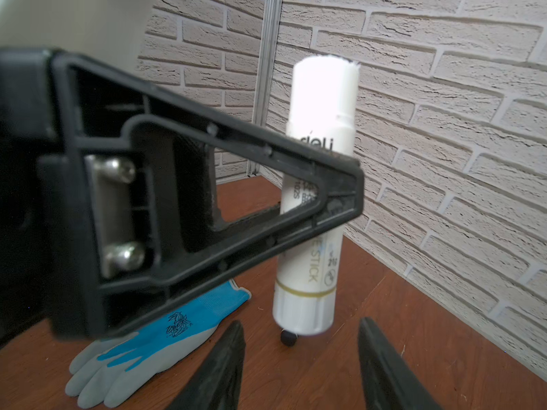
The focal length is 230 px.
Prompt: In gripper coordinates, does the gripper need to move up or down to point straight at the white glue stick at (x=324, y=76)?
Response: Shift up.

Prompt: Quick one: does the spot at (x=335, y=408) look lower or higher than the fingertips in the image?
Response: The spot at (x=335, y=408) is lower in the image.

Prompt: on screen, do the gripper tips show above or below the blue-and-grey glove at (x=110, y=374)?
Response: The gripper tips appear above the blue-and-grey glove at (x=110, y=374) in the picture.

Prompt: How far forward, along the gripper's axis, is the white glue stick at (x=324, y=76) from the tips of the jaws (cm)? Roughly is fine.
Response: About 2 centimeters.

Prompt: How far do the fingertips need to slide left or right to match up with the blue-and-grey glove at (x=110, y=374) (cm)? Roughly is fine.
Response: Looks like 22 centimeters to the left.

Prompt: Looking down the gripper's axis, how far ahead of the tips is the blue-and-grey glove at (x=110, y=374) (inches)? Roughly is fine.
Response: Roughly 4 inches ahead of the tips.

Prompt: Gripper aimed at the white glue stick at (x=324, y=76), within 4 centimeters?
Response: no

